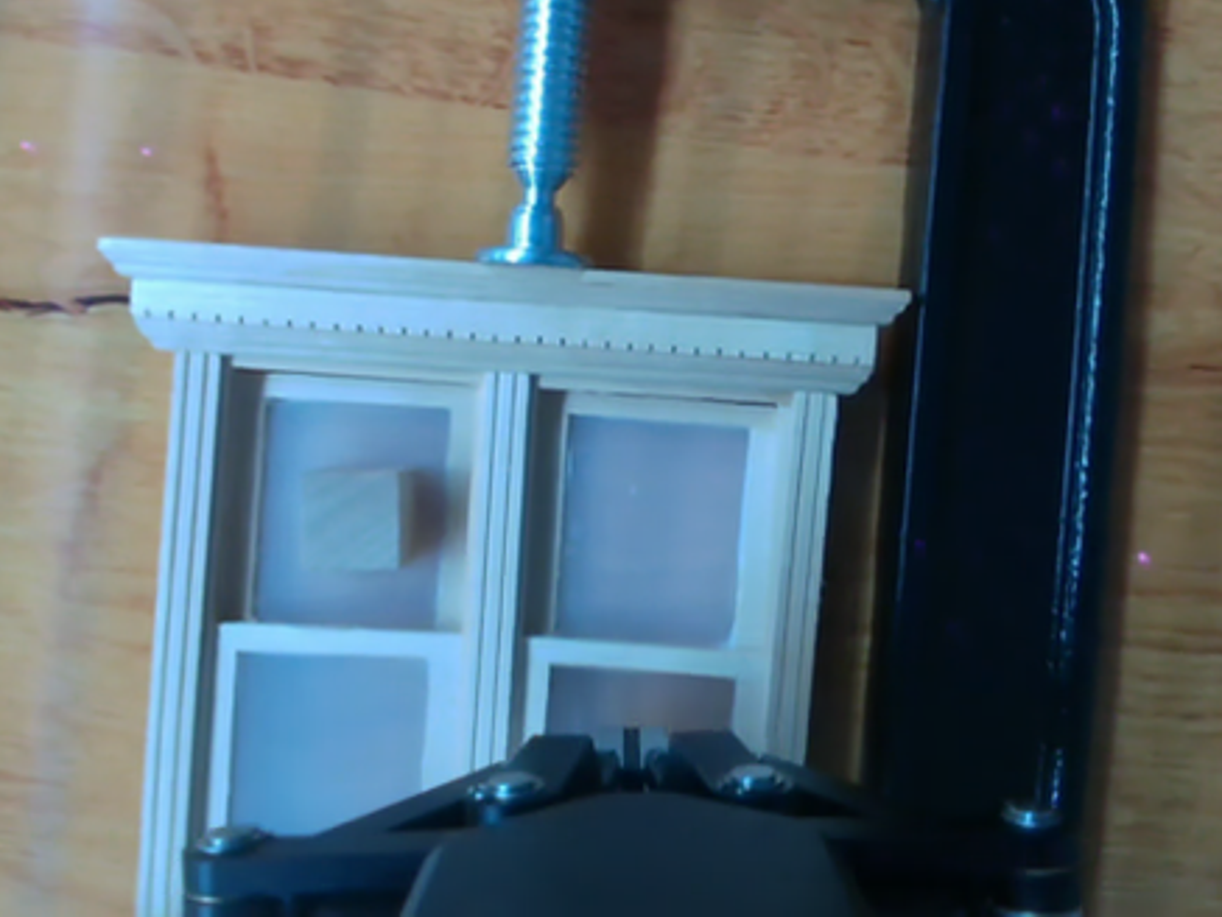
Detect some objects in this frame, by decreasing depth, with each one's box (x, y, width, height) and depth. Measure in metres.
miniature wooden window: [101, 240, 805, 677]; 0.270 m
small wooden block: [299, 470, 115, 103]; 0.256 m

